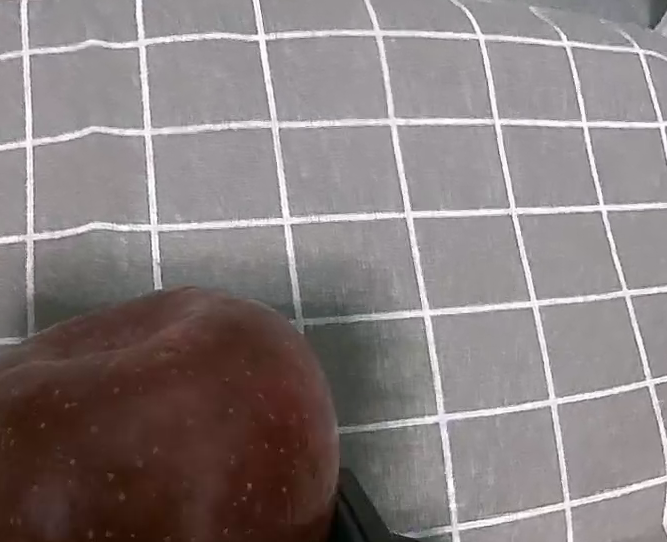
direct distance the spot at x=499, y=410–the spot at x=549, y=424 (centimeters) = 2
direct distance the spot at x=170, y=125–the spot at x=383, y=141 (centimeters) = 7
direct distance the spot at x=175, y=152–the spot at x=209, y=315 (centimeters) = 11
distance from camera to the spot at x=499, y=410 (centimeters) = 18
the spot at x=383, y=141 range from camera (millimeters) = 205
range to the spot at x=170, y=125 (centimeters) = 19
